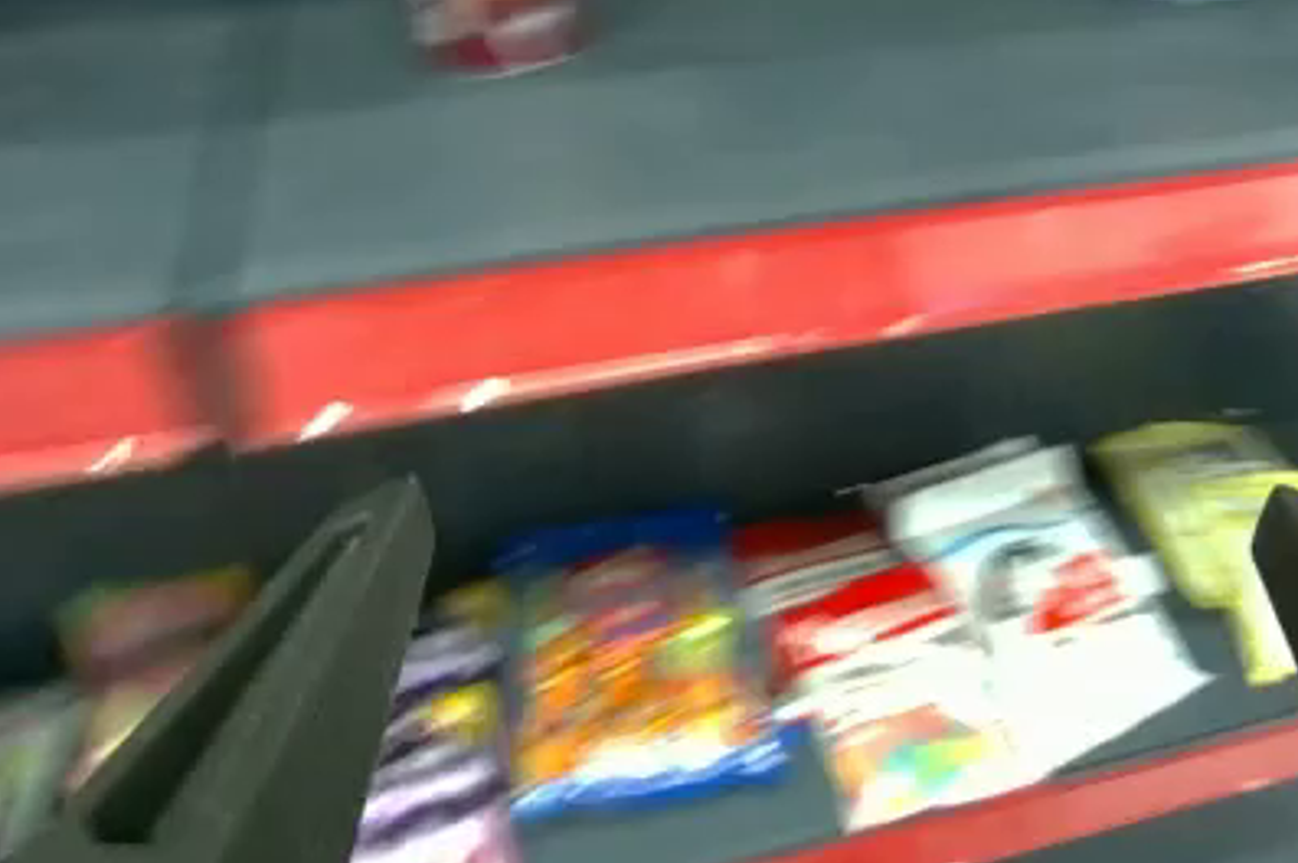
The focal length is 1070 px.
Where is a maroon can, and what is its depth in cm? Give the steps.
Position in the image: (469, 37)
Edges: (413, 17), (580, 17)
Apparent size = 580 − 413 = 167 px
Physical size ≈ 7.3 cm
Distance = focal length × physical size / apparent size = 1070 × 7.3 / 167 = 46.8 cm
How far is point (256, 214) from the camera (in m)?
0.38
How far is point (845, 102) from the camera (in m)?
0.44
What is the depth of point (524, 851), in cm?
64.6
